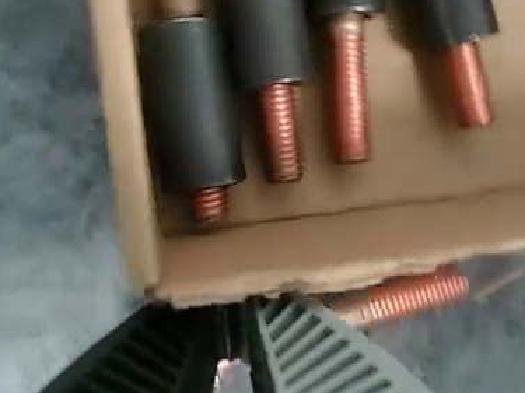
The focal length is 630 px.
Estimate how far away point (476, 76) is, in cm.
15.4
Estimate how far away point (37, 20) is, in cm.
14.4
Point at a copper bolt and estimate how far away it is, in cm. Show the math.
Location: (350, 136)
Opposite edges: (345, 13), (351, 163)
Span in pixels = √((351 - 345)² + (163 - 13)²) = 150 px
Physical span ≈ 3.5 cm
Distance from the camera = focal length × physical span / span in pixels = 630 × 3.5 / 150 = 14.7 cm
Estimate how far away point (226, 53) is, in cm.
14.5
